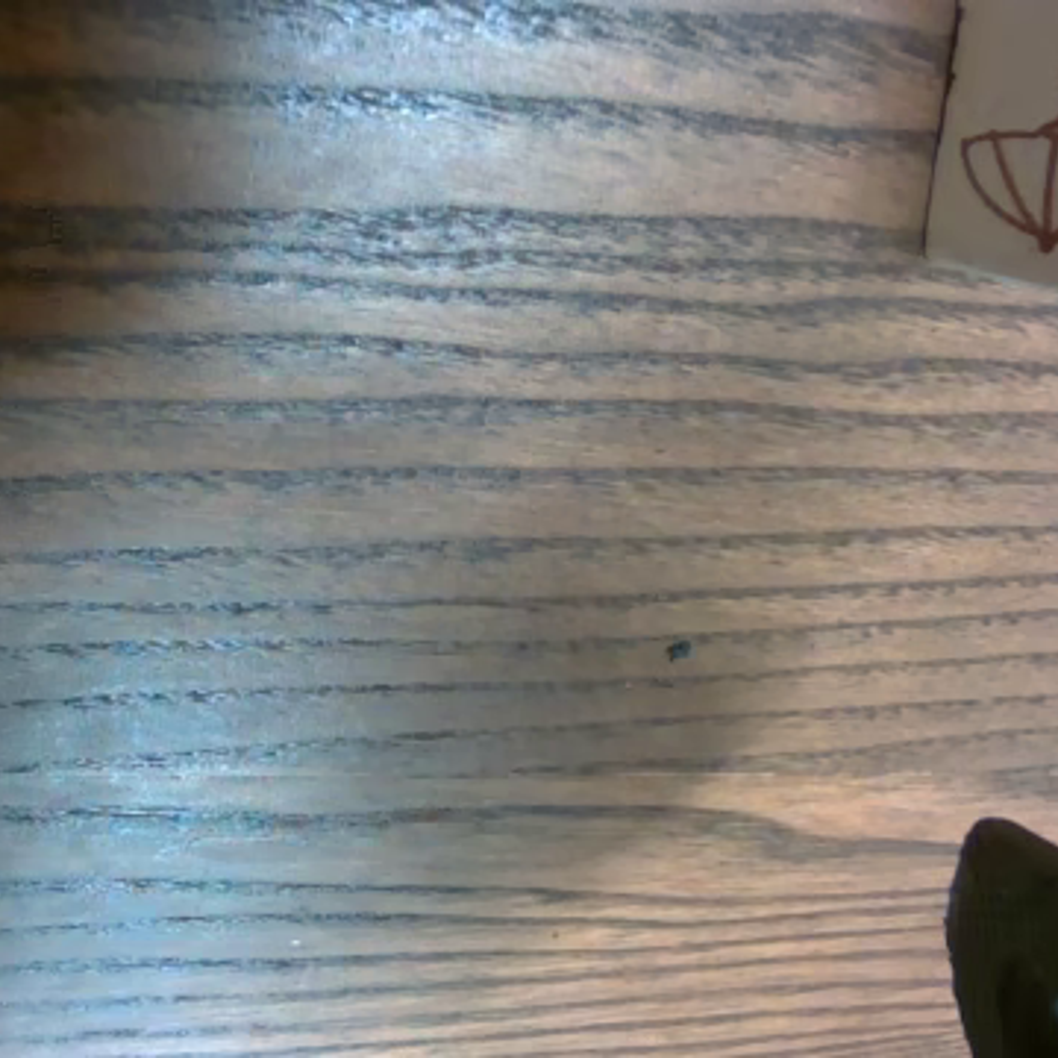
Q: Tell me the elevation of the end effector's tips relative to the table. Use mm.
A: 17 millimeters.
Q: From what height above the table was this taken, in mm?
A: 85 millimeters.
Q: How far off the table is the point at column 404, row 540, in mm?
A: 0 millimeters.
